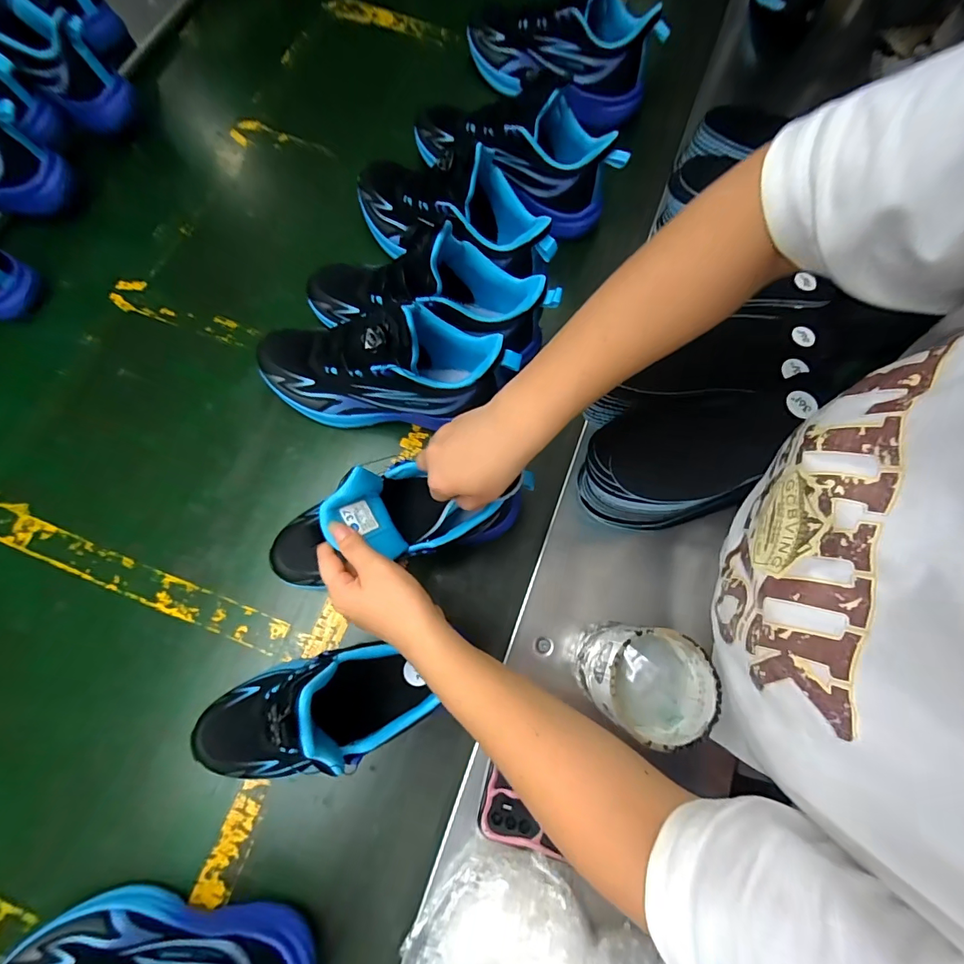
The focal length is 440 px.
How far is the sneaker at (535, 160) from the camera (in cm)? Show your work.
Edges: (419, 114), (600, 217)
Real size parallel to the image plane ≈ 26.0 cm
Size in the image = √((600 − 419)² + (217 − 114)²) = 208 px
Distance = focal length × real size / size in the image = 440 × 26.0 / 208 = 55.0 cm
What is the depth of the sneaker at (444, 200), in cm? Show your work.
Edges: (357, 194), (551, 223)
Real size parallel to the image plane ≈ 22.8 cm
Size in the image = √((551 − 357)² + (223 − 194)²) = 196 px
Distance = focal length × real size / size in the image = 440 × 22.8 / 196 = 51.2 cm
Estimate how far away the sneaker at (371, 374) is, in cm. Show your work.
Edges: (256, 359), (518, 367)
Real size parallel to the image plane ≈ 27.4 cm
Size in the image = √((518 − 256)² + (367 − 359)²) = 262 px
Distance = focal length × real size / size in the image = 440 × 27.4 / 262 = 46.0 cm
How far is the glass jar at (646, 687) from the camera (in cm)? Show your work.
Edges: (578, 685), (720, 685)
Real size parallel to the image plane ≈ 11.8 cm
Size in the image = 720 − 578 = 142 px
Distance = focal length × real size / size in the image = 440 × 11.8 / 142 = 36.6 cm
